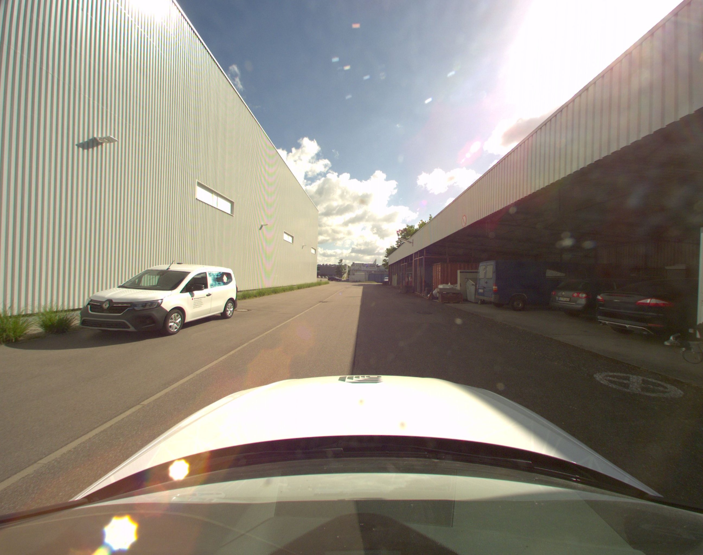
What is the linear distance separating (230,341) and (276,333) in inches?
49.8

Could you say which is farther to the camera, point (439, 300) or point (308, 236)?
point (308, 236)

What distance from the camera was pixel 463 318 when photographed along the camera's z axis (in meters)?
9.69

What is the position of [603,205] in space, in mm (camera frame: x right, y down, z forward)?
(11856, -3327, 12628)

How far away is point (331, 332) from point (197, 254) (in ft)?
38.2

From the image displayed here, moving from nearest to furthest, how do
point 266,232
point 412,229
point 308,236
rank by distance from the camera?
point 266,232
point 308,236
point 412,229

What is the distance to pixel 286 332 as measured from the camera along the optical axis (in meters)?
7.46

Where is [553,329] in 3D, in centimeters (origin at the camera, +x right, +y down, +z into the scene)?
(552, 148, 737)

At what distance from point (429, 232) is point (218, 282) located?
1512 cm

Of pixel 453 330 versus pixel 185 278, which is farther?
pixel 185 278

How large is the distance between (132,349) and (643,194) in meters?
17.9

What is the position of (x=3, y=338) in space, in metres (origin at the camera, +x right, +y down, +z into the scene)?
(-7.01, 1.22, 5.22)

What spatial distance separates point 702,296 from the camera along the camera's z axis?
457cm

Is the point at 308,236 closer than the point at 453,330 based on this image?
No

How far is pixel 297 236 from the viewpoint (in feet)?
121

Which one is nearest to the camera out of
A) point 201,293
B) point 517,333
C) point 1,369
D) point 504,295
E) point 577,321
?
point 1,369

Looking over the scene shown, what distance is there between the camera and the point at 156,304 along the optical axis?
613 cm

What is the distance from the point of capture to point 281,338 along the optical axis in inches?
260

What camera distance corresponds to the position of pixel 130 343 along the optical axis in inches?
223

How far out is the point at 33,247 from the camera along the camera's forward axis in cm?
756

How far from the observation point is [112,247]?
9.95 metres

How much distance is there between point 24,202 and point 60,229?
1.07m

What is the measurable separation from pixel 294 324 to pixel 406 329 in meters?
3.66
